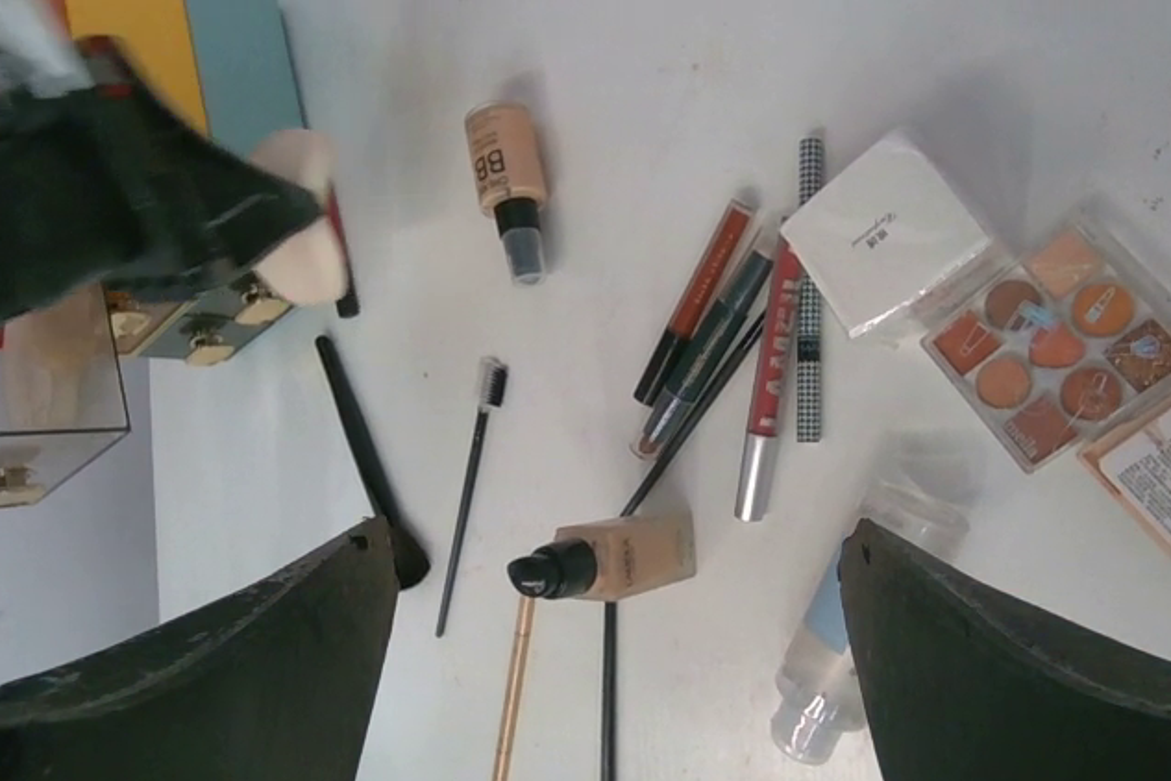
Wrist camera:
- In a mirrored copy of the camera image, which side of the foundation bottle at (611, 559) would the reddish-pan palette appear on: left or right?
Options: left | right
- left
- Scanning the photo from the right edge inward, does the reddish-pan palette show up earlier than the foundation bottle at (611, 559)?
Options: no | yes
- yes
